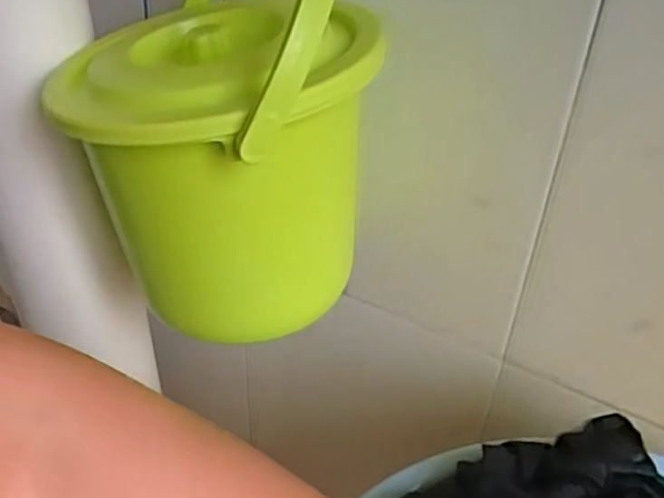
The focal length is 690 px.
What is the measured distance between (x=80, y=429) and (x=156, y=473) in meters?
0.036

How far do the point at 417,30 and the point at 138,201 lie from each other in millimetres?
253

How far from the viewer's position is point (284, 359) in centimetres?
63.9

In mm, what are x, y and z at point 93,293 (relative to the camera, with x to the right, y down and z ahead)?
(-202, 38, 556)

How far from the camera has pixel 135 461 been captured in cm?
26.0

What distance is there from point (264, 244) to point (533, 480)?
0.209 meters

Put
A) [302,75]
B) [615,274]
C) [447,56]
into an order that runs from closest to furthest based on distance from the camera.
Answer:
[302,75] < [615,274] < [447,56]

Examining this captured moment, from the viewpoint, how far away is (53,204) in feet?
1.572

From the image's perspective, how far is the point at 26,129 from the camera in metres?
0.430

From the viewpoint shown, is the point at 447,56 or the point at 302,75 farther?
the point at 447,56

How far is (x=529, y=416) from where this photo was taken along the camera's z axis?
52.8 centimetres

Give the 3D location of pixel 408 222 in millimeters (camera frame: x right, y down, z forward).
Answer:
(52, -17, 531)

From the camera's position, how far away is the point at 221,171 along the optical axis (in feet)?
1.144

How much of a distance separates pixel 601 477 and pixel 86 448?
0.298m

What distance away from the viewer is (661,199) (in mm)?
422

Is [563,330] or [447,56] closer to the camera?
[563,330]

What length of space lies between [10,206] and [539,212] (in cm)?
36.5

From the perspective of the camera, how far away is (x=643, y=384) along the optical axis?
18.20 inches

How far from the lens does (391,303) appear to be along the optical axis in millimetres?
556

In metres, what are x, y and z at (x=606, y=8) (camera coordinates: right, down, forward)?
(0.132, -0.116, 0.388)

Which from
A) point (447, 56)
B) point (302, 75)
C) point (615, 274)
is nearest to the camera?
point (302, 75)

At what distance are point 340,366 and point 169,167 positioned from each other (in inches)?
12.32
